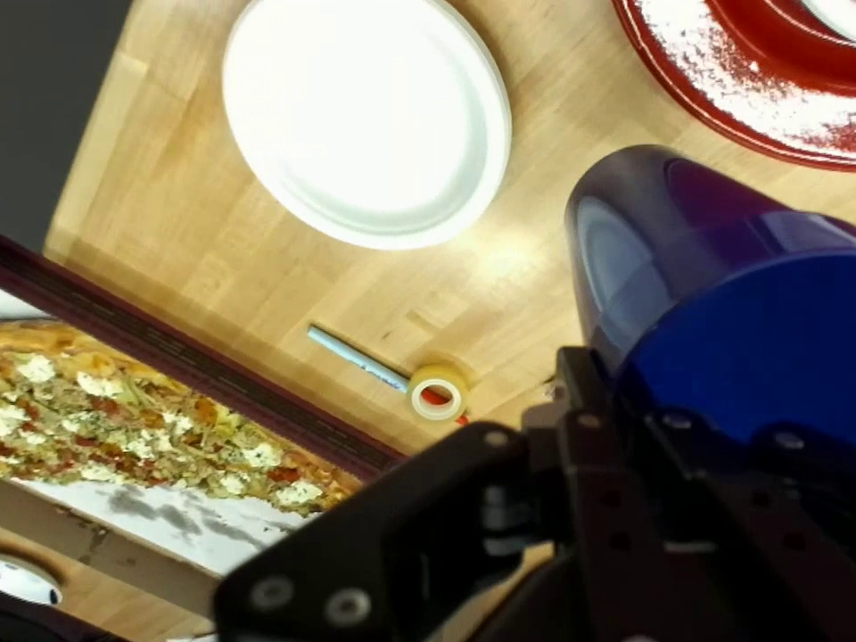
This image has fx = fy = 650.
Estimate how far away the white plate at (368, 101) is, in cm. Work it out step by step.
Physical size ≈ 15.1 cm
Edge pixels: (230, 124), (509, 124)
Size in the image = 509 − 230 = 279 px
Depth = focal length × physical size / size in the image = 650 × 15.1 / 279 = 35.2 cm
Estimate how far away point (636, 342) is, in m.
0.14
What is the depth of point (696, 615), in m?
0.08
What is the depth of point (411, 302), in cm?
44.8
